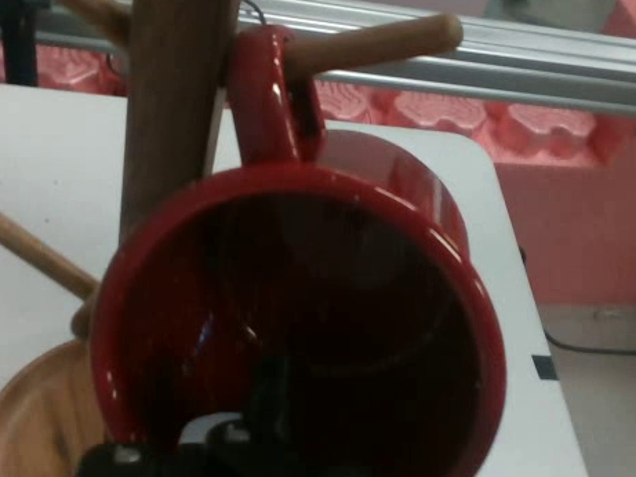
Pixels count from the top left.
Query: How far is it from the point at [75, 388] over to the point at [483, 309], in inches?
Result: 12.2
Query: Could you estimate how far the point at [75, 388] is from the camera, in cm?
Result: 43.8
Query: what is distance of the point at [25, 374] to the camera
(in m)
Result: 0.429
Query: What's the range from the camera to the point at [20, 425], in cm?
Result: 41.7
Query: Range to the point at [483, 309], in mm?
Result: 180
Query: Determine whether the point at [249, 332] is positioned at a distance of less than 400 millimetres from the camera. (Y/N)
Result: Y
